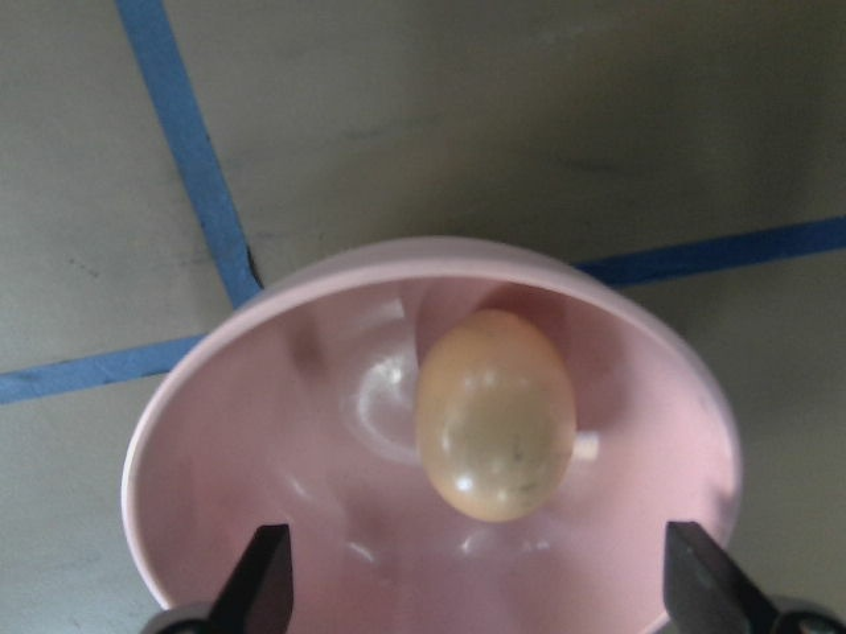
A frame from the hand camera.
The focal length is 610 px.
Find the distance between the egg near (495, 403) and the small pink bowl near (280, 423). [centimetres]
about 6.0 centimetres

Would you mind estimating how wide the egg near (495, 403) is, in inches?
about 1.6 inches

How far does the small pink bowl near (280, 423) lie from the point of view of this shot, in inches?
about 6.6 inches

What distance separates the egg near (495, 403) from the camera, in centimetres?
about 14.9 centimetres

